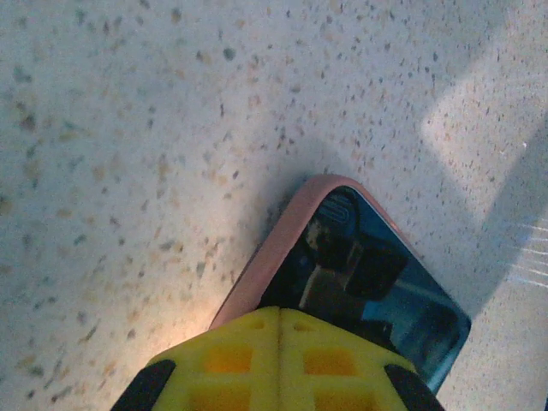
Seen from the camera, the spot at pixel x=539, y=309 lies at a depth of 14.2 inches.
As far as I can tell, the spot at pixel x=505, y=80 is 8.2 inches from the camera.
The distance from the spot at pixel x=300, y=104 to the spot at pixel x=404, y=322 is 3.6 inches.
Looking through the camera, the spot at pixel x=119, y=232 is about 3.0 inches away.
The spot at pixel x=142, y=330 lies at roughly 3.2 inches from the camera.
The range offset of the spot at pixel x=404, y=322 beyond the spot at pixel x=300, y=104 is 1.0 inches.
Along the camera's viewing axis, the spot at pixel x=374, y=26 is 4.8 inches out.
